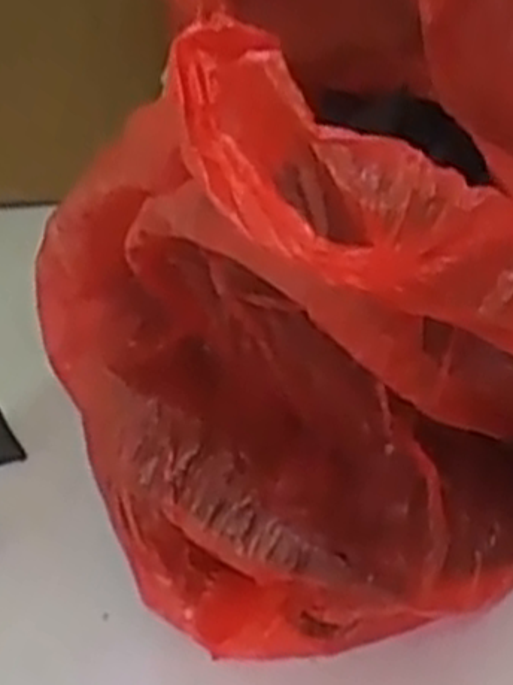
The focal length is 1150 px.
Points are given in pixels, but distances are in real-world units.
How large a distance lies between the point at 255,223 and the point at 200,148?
0.077 ft

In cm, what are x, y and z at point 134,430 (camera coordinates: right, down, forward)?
(-4.6, 3.4, 44.3)

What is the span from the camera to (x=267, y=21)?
1.895ft

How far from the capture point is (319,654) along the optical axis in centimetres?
45.3

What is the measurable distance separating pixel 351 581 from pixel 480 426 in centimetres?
7.5

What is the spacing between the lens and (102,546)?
1.655 feet

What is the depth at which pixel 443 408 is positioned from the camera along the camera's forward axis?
0.40m

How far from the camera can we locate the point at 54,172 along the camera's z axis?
0.72 m

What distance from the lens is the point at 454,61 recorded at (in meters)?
0.47

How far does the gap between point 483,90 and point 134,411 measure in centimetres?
18.9

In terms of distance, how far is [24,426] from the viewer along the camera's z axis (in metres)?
0.57

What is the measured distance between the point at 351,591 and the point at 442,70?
0.700 ft

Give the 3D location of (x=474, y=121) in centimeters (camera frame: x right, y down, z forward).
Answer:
(8.6, -8.6, 45.1)

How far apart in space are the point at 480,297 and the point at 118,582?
26.0 cm

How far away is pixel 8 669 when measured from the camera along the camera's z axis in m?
0.47

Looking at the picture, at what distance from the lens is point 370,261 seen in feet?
0.86

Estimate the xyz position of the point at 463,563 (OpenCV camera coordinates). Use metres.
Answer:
(0.081, 0.087, 0.445)

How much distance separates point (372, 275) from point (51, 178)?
0.48 m
